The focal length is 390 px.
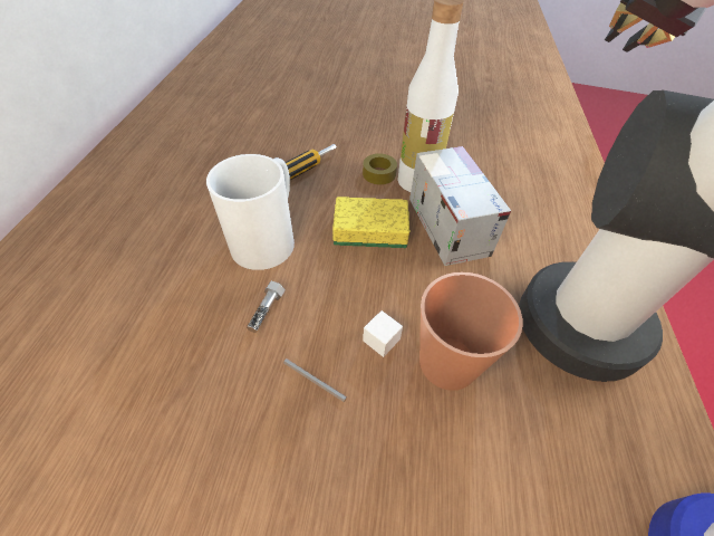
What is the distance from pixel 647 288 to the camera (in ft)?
1.032

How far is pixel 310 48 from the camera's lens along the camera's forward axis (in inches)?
34.33

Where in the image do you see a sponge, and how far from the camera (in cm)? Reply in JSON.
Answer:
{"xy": [370, 222], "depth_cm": 48.2}

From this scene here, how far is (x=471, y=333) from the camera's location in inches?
15.43

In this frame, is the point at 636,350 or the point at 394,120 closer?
the point at 636,350

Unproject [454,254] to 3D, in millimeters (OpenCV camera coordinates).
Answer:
(116, -17, 465)

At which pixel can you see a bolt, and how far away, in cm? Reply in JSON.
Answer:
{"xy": [266, 305], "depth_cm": 42.1}

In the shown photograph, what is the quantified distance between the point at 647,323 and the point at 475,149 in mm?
363

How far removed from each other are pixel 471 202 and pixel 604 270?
0.153 meters

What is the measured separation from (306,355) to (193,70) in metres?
0.686

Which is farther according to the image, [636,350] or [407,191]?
[407,191]

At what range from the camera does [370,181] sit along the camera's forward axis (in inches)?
22.66

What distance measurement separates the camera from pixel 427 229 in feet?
1.671

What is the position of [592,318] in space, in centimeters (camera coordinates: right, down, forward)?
(21.9, 4.7, 36.4)

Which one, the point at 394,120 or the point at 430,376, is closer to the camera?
the point at 430,376

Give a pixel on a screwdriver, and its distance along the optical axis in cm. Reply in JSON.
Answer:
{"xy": [306, 161], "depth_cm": 57.5}

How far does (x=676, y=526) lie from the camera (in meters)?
0.284

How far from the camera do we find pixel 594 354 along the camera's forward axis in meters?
0.368

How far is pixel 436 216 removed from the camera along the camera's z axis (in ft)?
1.552

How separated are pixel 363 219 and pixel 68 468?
1.225 feet
